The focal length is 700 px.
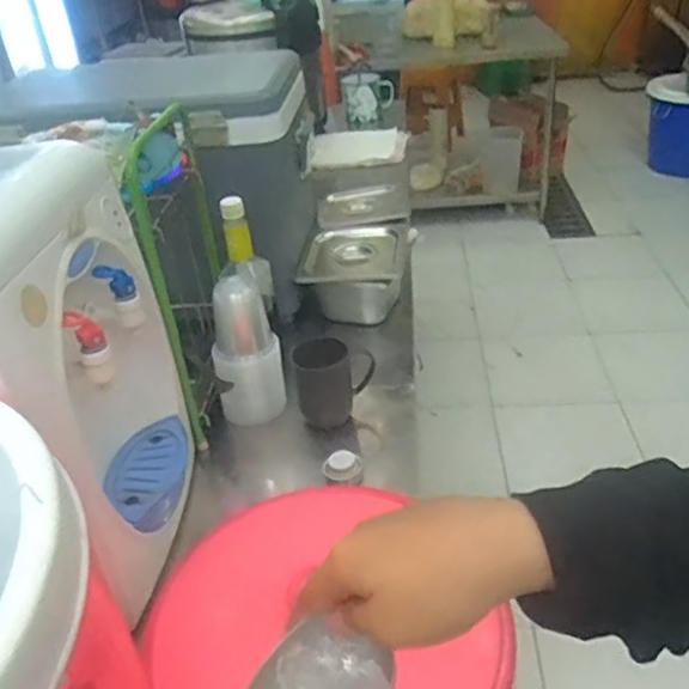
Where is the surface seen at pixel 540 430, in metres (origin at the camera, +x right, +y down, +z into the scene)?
(0.590, 0.258, 2.105)

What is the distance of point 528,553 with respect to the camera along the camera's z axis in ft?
1.064

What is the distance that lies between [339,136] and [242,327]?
3.848ft

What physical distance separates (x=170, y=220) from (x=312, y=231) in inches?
17.11

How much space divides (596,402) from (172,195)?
1575 millimetres

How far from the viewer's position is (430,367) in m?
2.276

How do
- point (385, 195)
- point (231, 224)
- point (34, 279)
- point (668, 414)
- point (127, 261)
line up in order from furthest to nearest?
1. point (668, 414)
2. point (385, 195)
3. point (231, 224)
4. point (127, 261)
5. point (34, 279)

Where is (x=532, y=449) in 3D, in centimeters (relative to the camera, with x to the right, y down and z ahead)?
(56.8, 31.6, 210.6)

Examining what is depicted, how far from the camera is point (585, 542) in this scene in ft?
1.053

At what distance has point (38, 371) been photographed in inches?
21.29

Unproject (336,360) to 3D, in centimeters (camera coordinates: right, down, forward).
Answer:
(-1.0, 2.1, 91.6)

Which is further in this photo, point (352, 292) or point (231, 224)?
point (352, 292)

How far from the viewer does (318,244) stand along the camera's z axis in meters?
1.140

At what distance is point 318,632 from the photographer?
39.7 cm

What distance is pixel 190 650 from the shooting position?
0.610m

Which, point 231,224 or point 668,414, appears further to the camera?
point 668,414

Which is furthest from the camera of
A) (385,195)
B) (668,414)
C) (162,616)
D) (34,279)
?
(668,414)

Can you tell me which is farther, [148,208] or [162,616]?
[148,208]

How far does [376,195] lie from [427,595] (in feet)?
3.427

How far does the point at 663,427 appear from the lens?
2026 millimetres

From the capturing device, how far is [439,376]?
2.212m

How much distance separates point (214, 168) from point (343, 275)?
0.255 metres

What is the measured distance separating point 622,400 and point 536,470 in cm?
32.4
